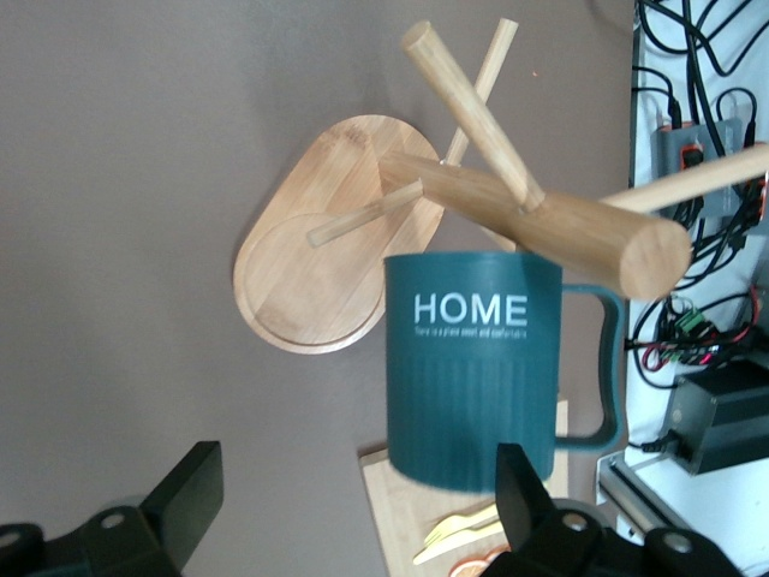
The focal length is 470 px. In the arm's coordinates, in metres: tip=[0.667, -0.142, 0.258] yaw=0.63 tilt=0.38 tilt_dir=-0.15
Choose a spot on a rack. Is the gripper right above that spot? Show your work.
Rack: pixel (313, 266)
Where the gripper would land: (293, 269)
Gap right in the image ≈ 0.016 m
Gap up in the image ≈ 0.002 m
Image right, in the arm's axes = (cos(yaw), sin(yaw)) = (cos(0.63), sin(0.63)) = (0.808, 0.589)
Image up, in the arm's axes = (-sin(yaw), cos(yaw)) = (-0.589, 0.808)
Move = gap right × image right + gap up × image up = 0.016 × (0.808, 0.589) + 0.002 × (-0.589, 0.808) = (0.012, 0.011) m
New position = tip + move = (0.667, -0.142) + (0.012, 0.011) = (0.679, -0.131) m
Length of the move = √(0.012² + 0.011²) = 0.016 m
Lined up (within 0.02 m)? 0.016 < 0.02, so yes
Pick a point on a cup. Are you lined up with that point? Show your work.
Cup: pixel (474, 385)
Where the gripper would land: (293, 269)
Gap right in the image ≈ 0.049 m
Gap up in the image ≈ 0.018 m, after correcting for the viewing angle (in raw pixels, the point is below the landing spot)
Image right, in the arm's axes = (cos(yaw), sin(yaw)) = (cos(0.63), sin(0.63)) = (0.808, 0.589)
Image up, in the arm's axes = (-sin(yaw), cos(yaw)) = (-0.589, 0.808)
Move = gap right × image right + gap up × image up = 0.049 × (0.808, 0.589) + 0.018 × (-0.589, 0.808) = (0.029, 0.043) m
New position = tip + move = (0.667, -0.142) + (0.029, 0.043) = (0.696, -0.099) m
Length of the move = √(0.029² + 0.043²) = 0.052 m
Lined up (within 0.02 m)? 0.052 ≥ 0.02, so no
